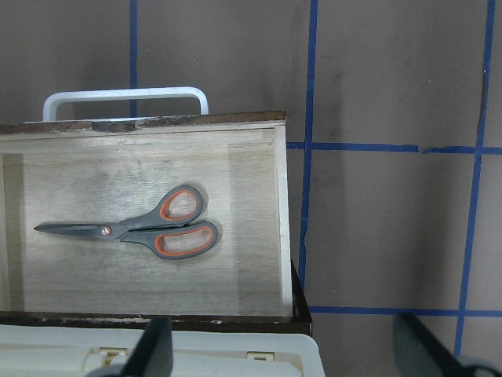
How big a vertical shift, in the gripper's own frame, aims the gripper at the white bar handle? Up 13.5 cm
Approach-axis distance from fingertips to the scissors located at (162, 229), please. 23.8 cm
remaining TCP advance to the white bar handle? 24.9 cm
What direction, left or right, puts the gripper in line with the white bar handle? Left
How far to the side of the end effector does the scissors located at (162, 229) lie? Left 11.1 cm
